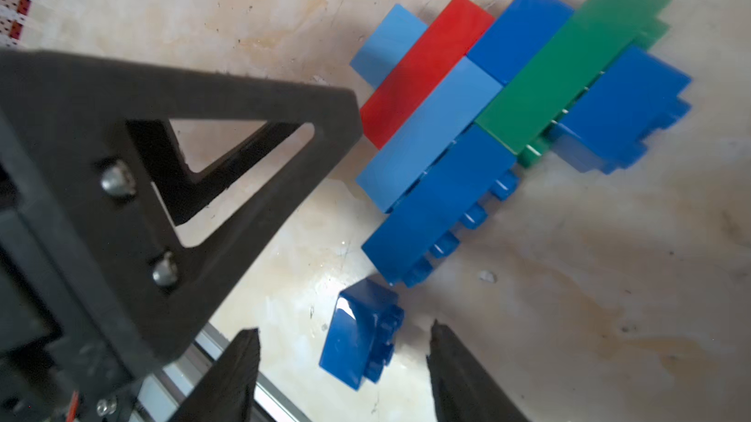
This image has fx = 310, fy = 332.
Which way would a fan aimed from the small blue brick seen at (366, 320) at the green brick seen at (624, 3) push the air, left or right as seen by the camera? right
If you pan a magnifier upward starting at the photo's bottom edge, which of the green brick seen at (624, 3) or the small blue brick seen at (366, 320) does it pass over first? the small blue brick
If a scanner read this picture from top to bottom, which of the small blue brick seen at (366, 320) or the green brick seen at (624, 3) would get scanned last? the small blue brick
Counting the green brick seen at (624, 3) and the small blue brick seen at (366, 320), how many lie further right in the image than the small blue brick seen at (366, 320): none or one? one
